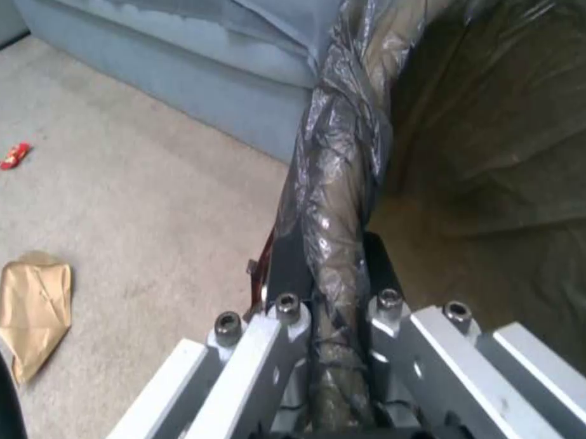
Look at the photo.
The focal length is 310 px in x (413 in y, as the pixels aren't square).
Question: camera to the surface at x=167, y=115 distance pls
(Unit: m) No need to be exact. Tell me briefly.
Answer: The depth of the surface at x=167, y=115 is 0.91m.

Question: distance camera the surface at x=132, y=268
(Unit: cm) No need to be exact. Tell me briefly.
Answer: The depth of the surface at x=132, y=268 is 64cm.

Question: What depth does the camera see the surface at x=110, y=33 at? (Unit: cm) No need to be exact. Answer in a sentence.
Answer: The range from the camera to the surface at x=110, y=33 is 90cm.

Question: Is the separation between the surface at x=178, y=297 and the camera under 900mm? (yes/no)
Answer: Yes.

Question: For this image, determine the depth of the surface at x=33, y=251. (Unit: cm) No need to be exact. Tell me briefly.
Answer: The surface at x=33, y=251 appears at a camera distance of 64cm.

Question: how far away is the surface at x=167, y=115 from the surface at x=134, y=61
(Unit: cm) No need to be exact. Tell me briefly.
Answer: Straight-line distance, the surface at x=134, y=61 to the surface at x=167, y=115: 17cm.

